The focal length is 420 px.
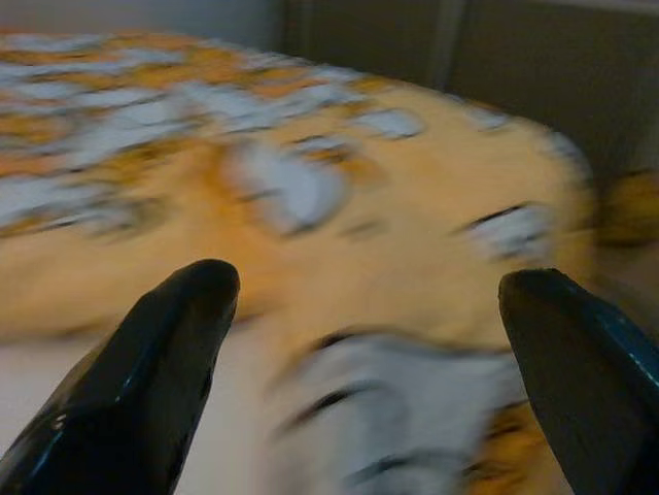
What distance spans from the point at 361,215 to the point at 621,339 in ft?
1.002

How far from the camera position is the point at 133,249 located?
0.984 feet

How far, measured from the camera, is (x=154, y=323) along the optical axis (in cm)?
6.9

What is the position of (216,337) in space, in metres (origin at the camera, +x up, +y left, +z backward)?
(-0.020, 0.026, -0.093)

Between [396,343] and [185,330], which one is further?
[396,343]

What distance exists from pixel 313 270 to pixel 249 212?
0.087 m

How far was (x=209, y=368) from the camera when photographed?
0.088m

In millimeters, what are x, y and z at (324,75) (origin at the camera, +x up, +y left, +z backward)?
(375, 18, -899)

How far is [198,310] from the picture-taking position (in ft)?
0.263

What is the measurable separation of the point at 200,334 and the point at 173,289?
0.010 m

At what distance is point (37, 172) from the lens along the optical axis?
0.409 meters

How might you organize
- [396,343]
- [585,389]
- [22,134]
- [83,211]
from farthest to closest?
[22,134]
[83,211]
[396,343]
[585,389]

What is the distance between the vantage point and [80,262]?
0.289 metres

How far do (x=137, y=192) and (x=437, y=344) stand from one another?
0.301m

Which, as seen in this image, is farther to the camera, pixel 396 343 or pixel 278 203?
pixel 278 203

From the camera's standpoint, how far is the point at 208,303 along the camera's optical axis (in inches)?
3.41

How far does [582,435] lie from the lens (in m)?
0.071

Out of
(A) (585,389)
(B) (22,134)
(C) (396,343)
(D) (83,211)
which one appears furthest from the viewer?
(B) (22,134)

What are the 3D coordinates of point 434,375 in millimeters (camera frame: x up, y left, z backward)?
(-92, -73, -300)

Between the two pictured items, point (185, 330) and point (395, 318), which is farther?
point (395, 318)

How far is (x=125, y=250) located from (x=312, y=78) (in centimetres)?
68.9

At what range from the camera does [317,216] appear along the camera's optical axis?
0.354 meters

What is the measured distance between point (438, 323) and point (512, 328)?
0.224m
